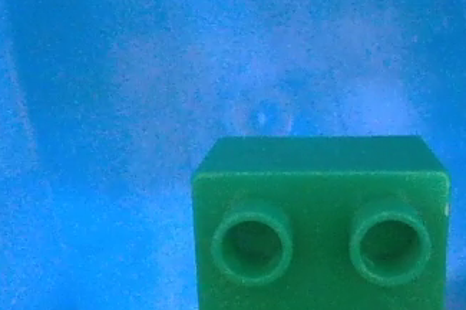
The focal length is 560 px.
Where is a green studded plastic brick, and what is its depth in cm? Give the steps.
Pixel: (320, 231)
Edges: (200, 308), (442, 308)
Size in pixels = 442 - 200 = 242 px
Real size ≈ 3.1 cm
Distance from the camera = focal length * real size / size in pixels = 560 * 3.1 / 242 = 7.2 cm
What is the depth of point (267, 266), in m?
0.068
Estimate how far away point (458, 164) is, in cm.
16.1
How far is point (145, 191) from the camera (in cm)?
15.7
